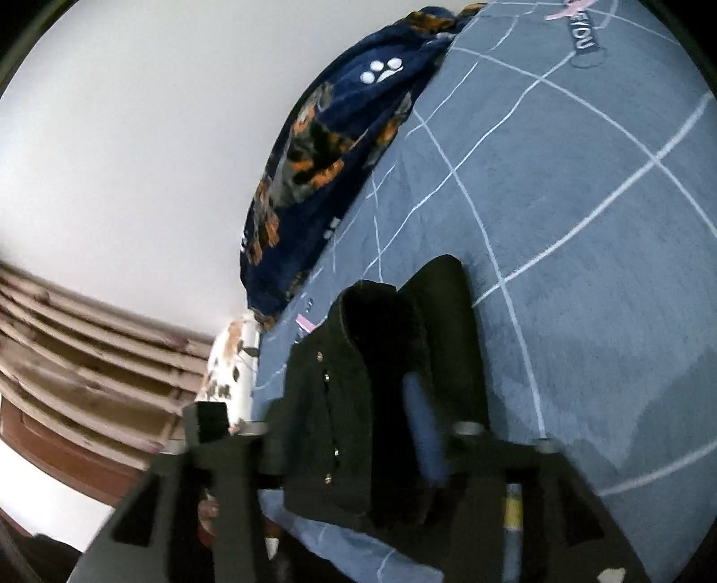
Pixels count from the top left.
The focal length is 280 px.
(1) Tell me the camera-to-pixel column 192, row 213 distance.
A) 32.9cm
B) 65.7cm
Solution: B
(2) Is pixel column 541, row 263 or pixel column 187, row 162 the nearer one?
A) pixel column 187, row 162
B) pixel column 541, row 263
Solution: B
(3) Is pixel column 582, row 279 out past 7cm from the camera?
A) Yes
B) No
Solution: A
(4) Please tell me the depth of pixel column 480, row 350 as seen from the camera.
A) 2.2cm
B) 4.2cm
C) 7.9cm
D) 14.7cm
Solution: D
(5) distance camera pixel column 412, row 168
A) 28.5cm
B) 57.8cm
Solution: A
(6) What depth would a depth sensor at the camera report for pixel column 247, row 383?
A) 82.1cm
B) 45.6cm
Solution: A
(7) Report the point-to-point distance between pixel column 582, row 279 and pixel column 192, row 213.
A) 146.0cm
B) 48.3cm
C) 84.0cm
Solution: C
